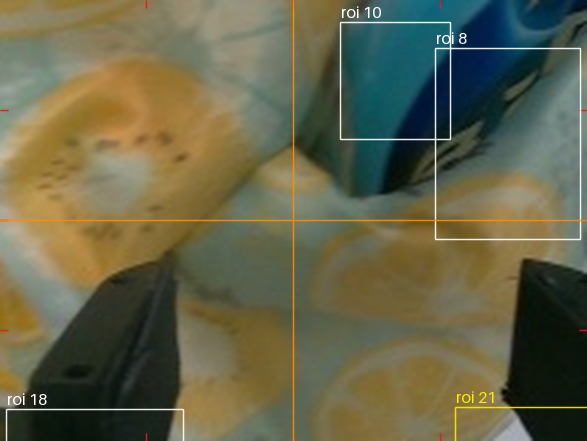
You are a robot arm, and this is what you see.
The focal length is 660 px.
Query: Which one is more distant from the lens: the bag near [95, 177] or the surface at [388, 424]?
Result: The surface at [388, 424].
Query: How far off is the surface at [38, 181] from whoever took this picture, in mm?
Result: 116 mm.
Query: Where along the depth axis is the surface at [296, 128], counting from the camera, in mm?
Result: 132 mm.
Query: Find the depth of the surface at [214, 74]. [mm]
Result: 122 mm.
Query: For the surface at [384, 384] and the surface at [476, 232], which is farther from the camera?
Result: The surface at [384, 384].
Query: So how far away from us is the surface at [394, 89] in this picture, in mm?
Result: 123 mm.
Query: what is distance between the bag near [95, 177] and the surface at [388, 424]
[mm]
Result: 90 mm.
